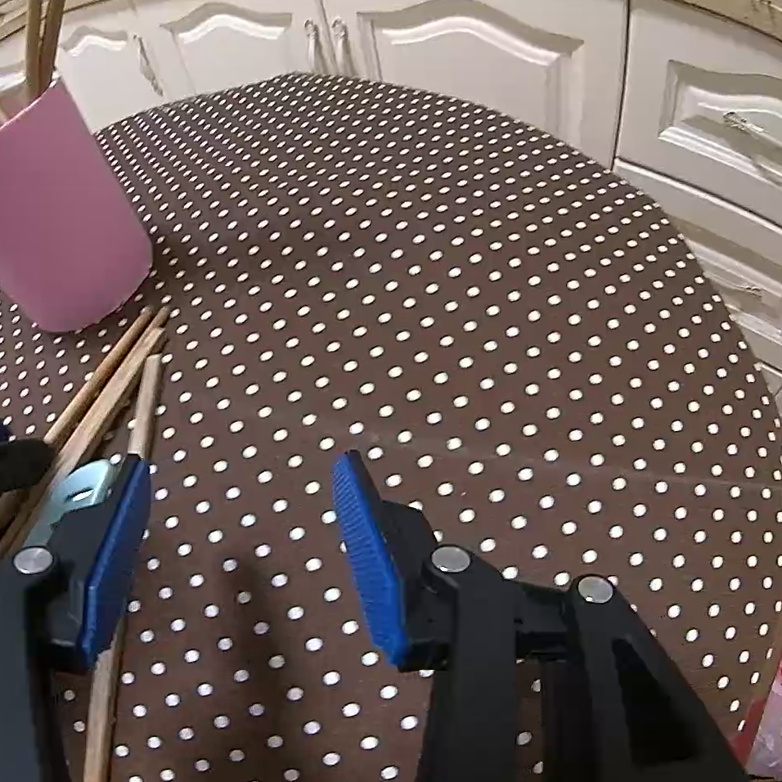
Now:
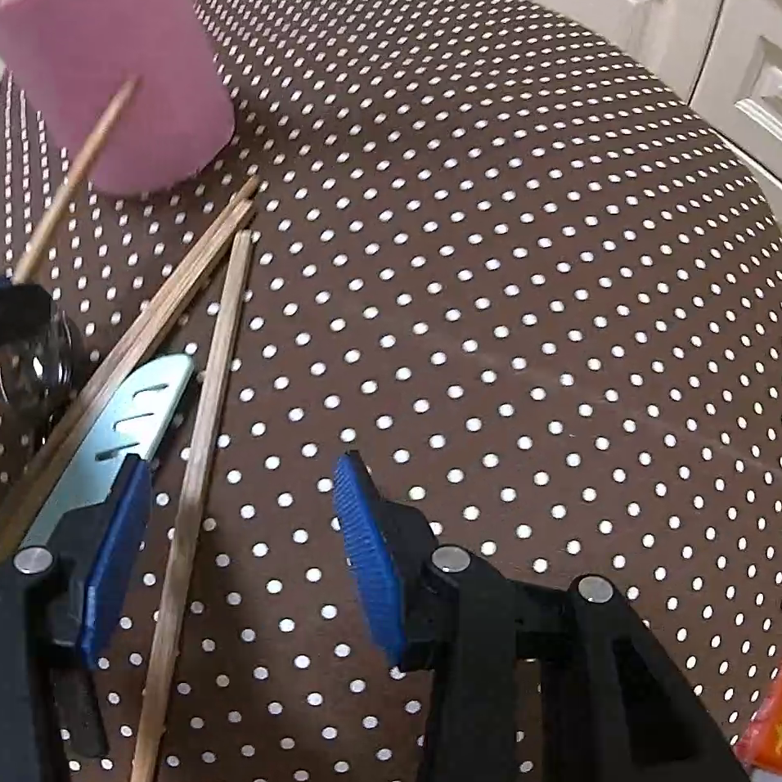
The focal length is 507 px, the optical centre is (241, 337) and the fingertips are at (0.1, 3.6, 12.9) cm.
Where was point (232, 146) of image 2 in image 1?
[151, 278]
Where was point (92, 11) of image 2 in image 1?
[16, 171]
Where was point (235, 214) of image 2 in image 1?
[148, 341]
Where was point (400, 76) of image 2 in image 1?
[297, 194]
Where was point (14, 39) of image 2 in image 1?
out of view
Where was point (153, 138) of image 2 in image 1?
[79, 279]
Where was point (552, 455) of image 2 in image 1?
[497, 521]
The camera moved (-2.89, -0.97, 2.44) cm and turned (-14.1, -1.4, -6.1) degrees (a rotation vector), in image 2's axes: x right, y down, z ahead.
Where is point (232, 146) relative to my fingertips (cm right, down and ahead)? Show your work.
In image 1: (151, 278)
Lens distortion: small
Corrected for the turn = (151, 278) rotated by (14.1, 1.4, 6.1) degrees = (173, 136)
Parallax in x = 173 − 232 = -59 px
Pixels from centre = 173 − 241 = -68 px
Depth = (focal length × move right − pixels from centre × move ahead) ÷ parallax = (507 × (-2.89) − (-68) × 2.44) ÷ (-59) = (-1465.23 − (-165.92)) ÷ (-59) = -1299.31 ÷ (-59) = 22.0 cm
Right of the camera ≈ -0.4 cm
Down from the camera ≈ -8.8 cm
Offset = (right, down, depth) − fingertips = (-0.4, -8.8, 22.0) − (0.1, 3.6, 12.9) = (-0.5, -12.4, 9.1) cm
Is that point where the fingertips would close? no
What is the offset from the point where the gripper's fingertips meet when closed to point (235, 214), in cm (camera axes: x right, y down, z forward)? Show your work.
In image 1: (148, 341)
Lens distortion: small
Corrected for the turn = (148, 341) rotated by (14.1, 1.4, 6.1) degrees = (165, 205)
Parallax in x = 165 − 235 = -70 px
Pixels from centre = 165 − 241 = -76 px
Depth = (focal length × move right − pixels from centre × move ahead) ÷ parallax = (507 × (-2.89) − (-76) × 2.44) ÷ (-70) = (-1465.23 − (-185.44)) ÷ (-70) = -1279.79 ÷ (-70) = 18.3 cm
Right of the camera = (x − centre x) × depth ÷ focal length = (235 − 241) × 18.3 ÷ 507 = -0.2 cm
Down from the camera = (y − centre y) × depth ÷ focal length = (214 − 337) × 18.3 ÷ 507 = -4.4 cm
Offset = (right, down, depth) − fingertips = (-0.2, -4.4, 18.3) − (0.1, 3.6, 12.9) = (-0.3, -8.0, 5.4) cm
Is that point where the fingertips would close? no
